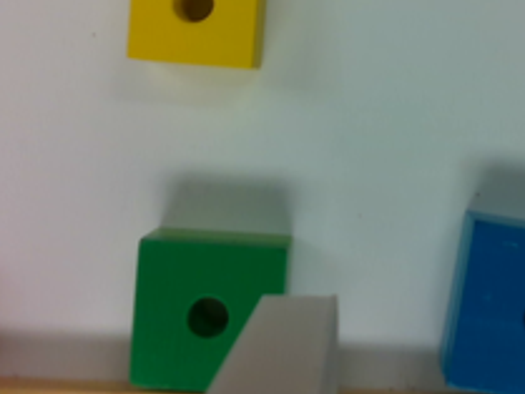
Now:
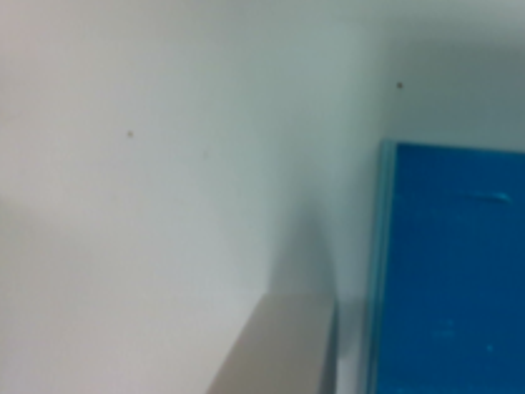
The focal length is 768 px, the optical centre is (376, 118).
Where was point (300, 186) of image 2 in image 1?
[431, 235]
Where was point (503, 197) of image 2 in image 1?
[519, 245]
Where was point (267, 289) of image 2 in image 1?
[416, 280]
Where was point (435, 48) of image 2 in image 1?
[492, 174]
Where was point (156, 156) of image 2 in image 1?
[370, 221]
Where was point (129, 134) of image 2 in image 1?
[358, 211]
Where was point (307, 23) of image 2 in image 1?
[435, 163]
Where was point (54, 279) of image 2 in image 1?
[326, 273]
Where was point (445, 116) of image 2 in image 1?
[496, 204]
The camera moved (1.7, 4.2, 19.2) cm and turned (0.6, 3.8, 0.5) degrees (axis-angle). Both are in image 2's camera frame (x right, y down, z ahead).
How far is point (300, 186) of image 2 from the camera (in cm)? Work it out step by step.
Same point in image 1: (431, 235)
Lens distortion: small
With the camera's turn undone = (431, 235) rotated by (-0.6, -3.8, -0.5) degrees = (381, 243)
Shift in x = 381 - 300 = 81 px
Pixels from centre = 381 - 376 = 5 px
Depth = (focal length * move right - pixels from centre * move ahead) / shift = (768 * 1.7 - 5 * 19.2) / 81 = (1305.6 - 96) / 81 = 1209.6 / 81 = 14.9 cm
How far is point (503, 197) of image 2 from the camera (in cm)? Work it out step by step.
Same point in image 1: (519, 245)
Lens distortion: small
With the camera's turn undone = (519, 245) rotated by (-0.6, -3.8, -0.5) degrees = (468, 251)
Shift in y = 251 - 197 = 54 px
Pixels from centre = 251 - 118 = 133 px
Depth = (focal length * move down - pixels from centre * move ahead) / shift = (768 * 4.2 - 133 * 19.2) / 54 = (3225.6 - 2553.6) / 54 = 672 / 54 = 12.4 cm
